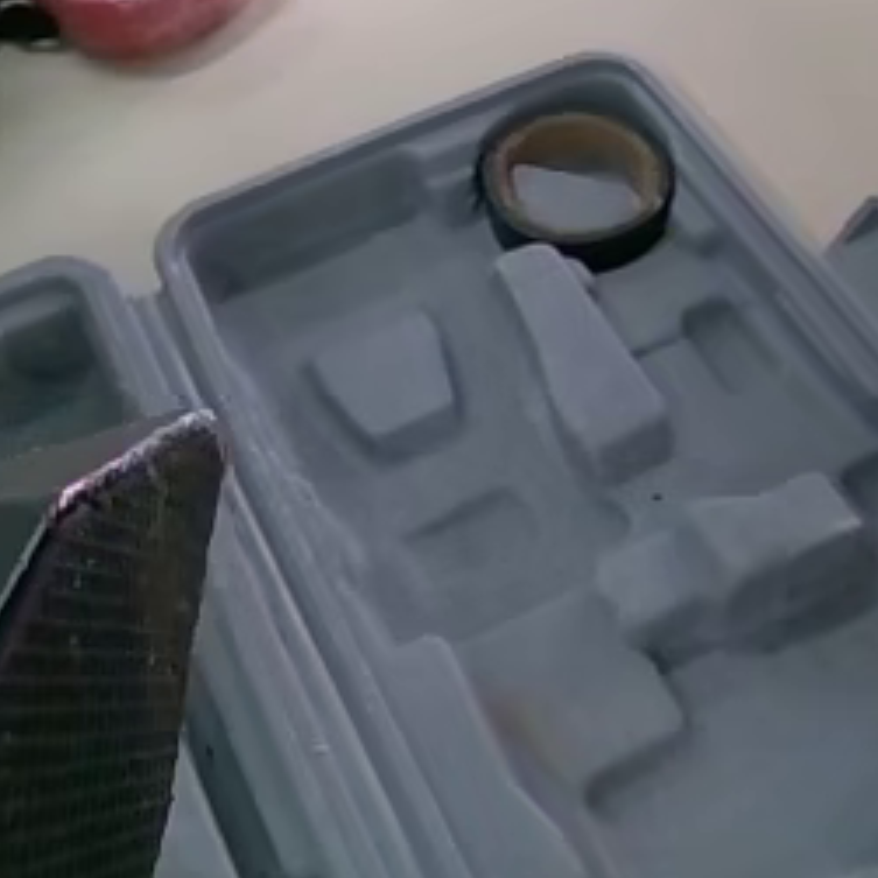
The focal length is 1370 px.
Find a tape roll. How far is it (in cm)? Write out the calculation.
Location: (575, 180)
Edges: (477, 161), (671, 209)
Apparent span = √((671 − 477)² + (209 − 161)²) = 200 px
Physical span ≈ 4.5 cm
Distance = focal length × physical span ÷ apparent span = 1370 × 4.5 ÷ 200 = 30.8 cm
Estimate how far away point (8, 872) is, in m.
0.07
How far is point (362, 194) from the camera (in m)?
0.31
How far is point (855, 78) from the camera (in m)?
0.34
